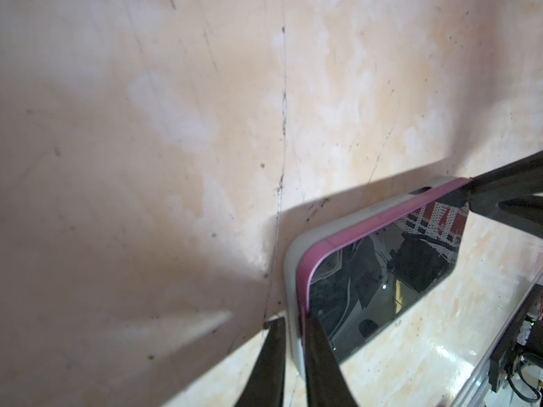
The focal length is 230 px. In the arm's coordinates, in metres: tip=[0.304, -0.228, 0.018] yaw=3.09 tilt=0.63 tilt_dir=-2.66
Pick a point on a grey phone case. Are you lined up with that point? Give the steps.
Grey phone case: pixel (291, 269)
Where the gripper would land if lowered straight down: (289, 330)
Error right in the image ≈ 0.002 m
Error up in the image ≈ 0.024 m
Image right, in the arm's axes = (cos(yaw), sin(yaw)) = (cos(3.09), sin(3.09)) = (-0.999, 0.052)
Image up, in the arm's axes = (-sin(yaw), cos(yaw)) = (-0.052, -0.999)
Move = error right · image right + error up · image up = 0.002 · (-0.999, 0.052) + 0.024 · (-0.052, -0.999) = (-0.003, -0.024) m
New position = tip + move = (0.304, -0.228) + (-0.003, -0.024) = (0.301, -0.252) m
Length of the move = √((-0.003)² + (-0.024)²) = 0.024 m
Lined up (within 0.02 m)? 0.024 ≥ 0.02, so no
